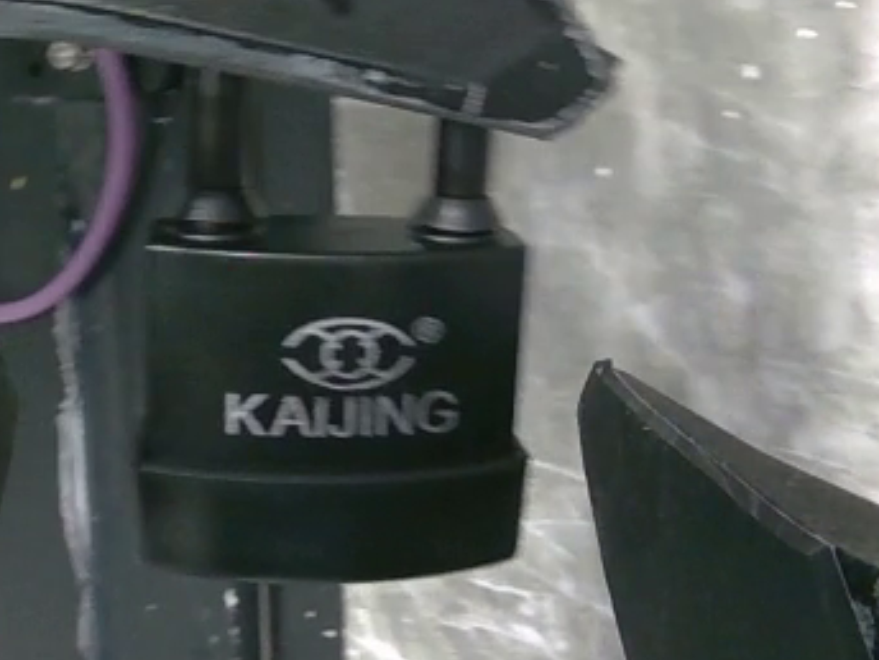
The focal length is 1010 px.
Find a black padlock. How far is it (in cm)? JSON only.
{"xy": [328, 438], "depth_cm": 13.3}
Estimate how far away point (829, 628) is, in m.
0.075
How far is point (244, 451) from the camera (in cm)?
13.4
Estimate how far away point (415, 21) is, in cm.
12.4
